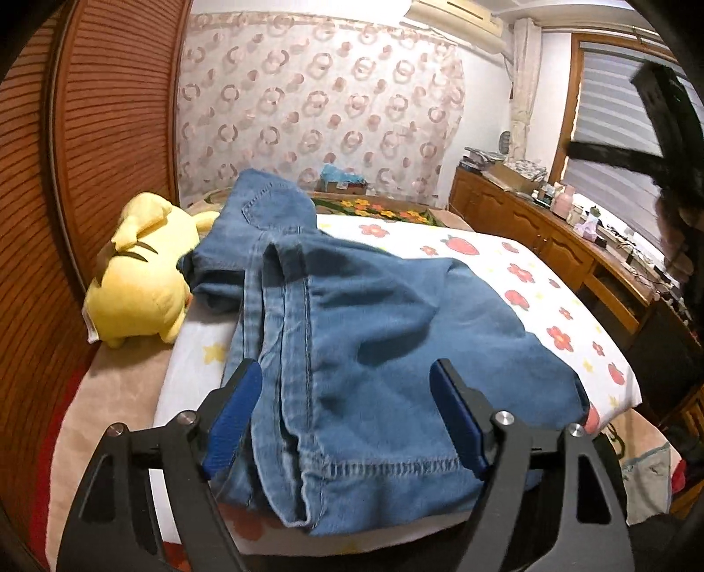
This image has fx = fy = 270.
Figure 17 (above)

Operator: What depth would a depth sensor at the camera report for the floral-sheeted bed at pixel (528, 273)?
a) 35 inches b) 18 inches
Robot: b)
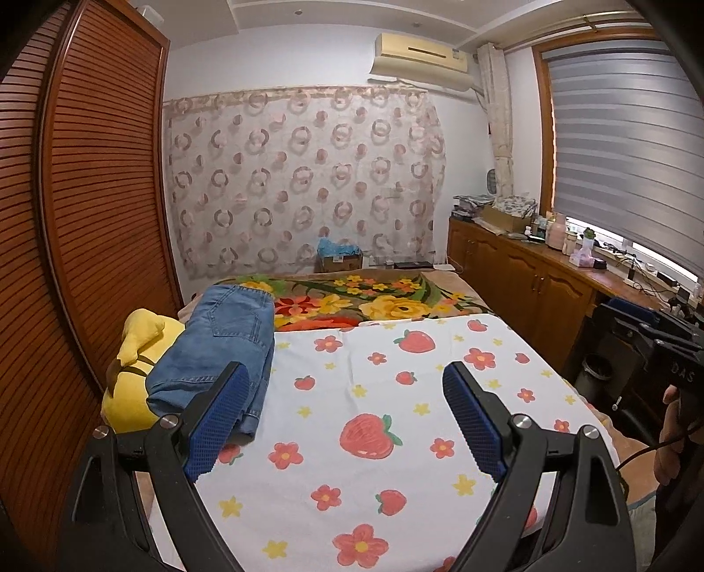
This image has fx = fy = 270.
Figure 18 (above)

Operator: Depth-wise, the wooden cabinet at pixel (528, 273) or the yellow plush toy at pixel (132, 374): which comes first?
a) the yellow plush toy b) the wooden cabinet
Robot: a)
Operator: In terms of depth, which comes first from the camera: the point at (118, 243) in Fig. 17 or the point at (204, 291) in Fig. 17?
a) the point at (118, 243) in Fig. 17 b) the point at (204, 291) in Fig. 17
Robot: b)
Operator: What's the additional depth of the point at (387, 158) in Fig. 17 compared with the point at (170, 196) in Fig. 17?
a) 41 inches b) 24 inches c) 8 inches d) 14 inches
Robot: a)
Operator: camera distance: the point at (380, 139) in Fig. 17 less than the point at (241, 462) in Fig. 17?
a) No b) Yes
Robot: a)
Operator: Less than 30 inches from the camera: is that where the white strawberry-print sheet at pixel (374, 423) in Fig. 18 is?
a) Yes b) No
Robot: a)
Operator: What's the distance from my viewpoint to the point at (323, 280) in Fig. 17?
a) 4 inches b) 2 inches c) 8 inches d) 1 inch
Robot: c)
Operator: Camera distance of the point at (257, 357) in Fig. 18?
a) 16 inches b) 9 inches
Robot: a)
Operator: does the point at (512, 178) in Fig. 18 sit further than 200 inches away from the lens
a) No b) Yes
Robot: a)
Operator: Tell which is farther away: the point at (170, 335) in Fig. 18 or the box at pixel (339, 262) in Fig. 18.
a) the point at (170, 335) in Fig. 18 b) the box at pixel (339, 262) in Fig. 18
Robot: b)
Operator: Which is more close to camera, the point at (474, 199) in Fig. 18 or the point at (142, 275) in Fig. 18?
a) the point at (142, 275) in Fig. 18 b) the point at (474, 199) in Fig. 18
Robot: a)
